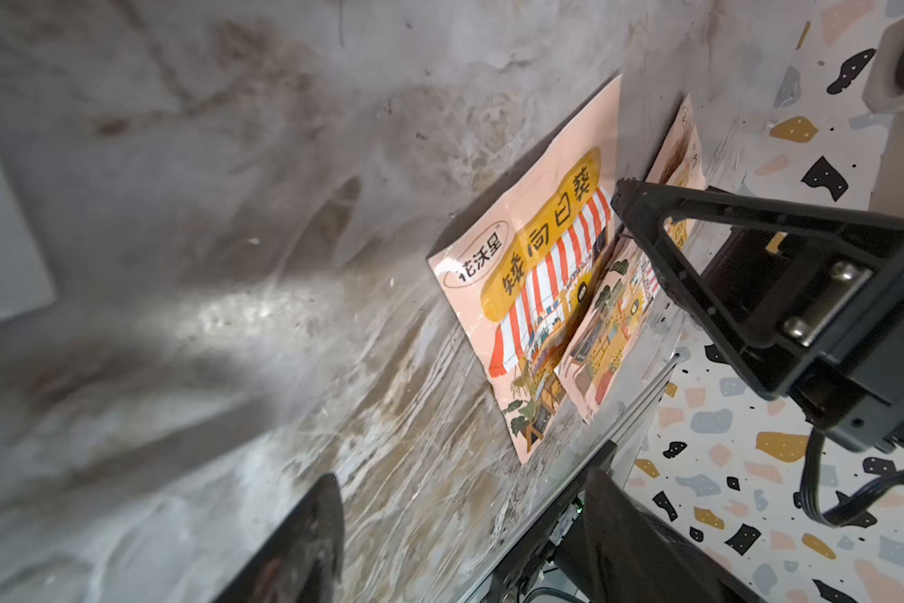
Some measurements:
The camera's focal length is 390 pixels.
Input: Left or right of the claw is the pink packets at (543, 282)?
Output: right
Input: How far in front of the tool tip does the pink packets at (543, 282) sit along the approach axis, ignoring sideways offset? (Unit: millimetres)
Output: 94 mm
